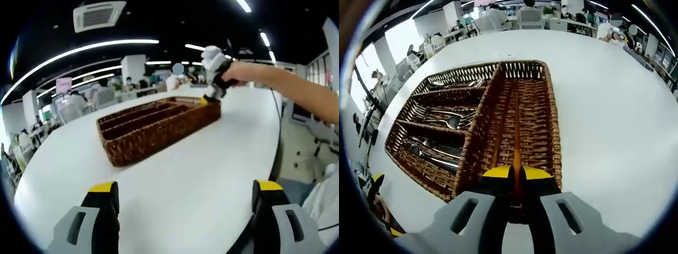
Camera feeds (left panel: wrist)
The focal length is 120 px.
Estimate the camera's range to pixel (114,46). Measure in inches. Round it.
127
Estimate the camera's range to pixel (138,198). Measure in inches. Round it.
5
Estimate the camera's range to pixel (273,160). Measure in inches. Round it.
5
